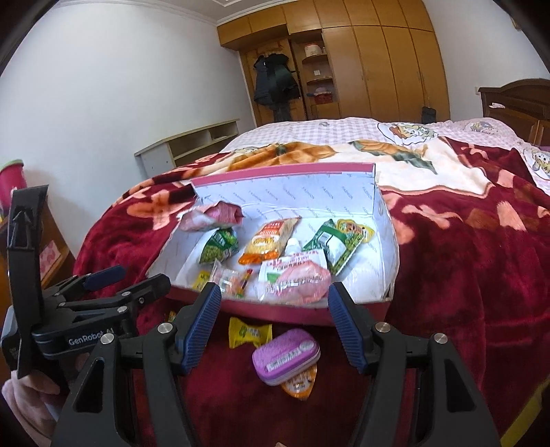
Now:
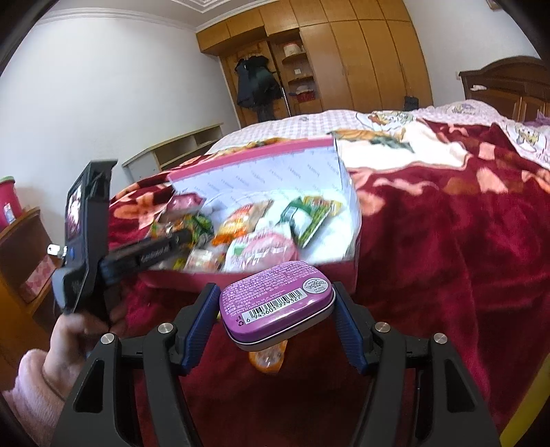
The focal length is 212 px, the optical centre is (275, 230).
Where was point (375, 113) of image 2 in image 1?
[396, 125]
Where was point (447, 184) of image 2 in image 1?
[469, 215]
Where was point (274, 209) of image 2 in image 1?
[303, 228]
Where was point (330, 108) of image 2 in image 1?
[351, 115]
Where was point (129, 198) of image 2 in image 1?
[143, 194]
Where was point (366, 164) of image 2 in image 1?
[391, 183]
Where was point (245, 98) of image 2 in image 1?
[262, 96]
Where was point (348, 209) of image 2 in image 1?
[378, 236]
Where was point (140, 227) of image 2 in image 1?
[154, 228]
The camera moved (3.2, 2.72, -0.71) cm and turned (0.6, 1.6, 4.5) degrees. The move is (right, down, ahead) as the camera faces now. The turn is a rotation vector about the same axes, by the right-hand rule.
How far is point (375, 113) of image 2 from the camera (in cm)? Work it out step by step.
Match in image 1: (396, 125)
Lens distortion: too large to triangulate
Depth by eye ≈ 82.5 cm
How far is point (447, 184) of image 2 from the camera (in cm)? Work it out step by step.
Match in image 1: (469, 215)
Lens distortion: too large to triangulate
Depth by eye ≈ 25.3 cm
